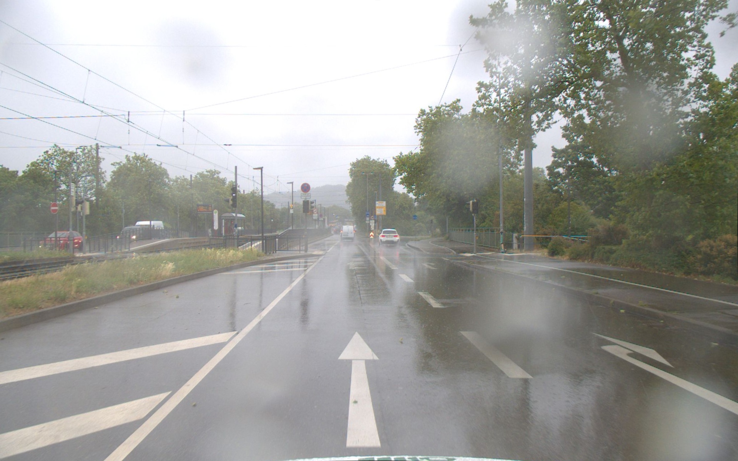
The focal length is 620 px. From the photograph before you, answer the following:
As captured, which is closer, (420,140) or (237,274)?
(237,274)

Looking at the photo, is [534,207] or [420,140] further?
[420,140]

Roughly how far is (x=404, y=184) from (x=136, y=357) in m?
63.7

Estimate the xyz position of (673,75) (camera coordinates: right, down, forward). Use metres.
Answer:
(9.18, -4.46, 19.11)

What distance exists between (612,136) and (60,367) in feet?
61.8

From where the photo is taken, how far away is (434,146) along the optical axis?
65047 millimetres

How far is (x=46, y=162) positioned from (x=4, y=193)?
1183cm

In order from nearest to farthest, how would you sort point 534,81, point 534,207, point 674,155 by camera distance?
point 534,81 → point 674,155 → point 534,207

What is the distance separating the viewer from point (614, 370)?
22.9 feet

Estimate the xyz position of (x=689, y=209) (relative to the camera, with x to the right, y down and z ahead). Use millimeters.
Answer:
(9417, -492, 18599)

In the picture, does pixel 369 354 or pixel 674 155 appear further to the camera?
pixel 674 155

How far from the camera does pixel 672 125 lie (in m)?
21.6

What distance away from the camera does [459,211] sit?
218 feet

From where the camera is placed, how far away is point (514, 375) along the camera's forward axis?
22.1 ft

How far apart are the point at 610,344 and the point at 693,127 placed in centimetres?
1279

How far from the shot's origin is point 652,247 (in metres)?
20.3

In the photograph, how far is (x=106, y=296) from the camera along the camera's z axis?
1255 centimetres

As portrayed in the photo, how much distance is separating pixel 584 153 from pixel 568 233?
9.15 metres

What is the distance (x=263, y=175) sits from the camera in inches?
1366

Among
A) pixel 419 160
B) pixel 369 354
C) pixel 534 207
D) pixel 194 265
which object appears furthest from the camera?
pixel 419 160

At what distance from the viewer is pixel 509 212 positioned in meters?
38.8

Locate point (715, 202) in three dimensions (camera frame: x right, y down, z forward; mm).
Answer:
(10982, -736, 19991)

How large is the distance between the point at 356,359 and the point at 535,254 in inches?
982
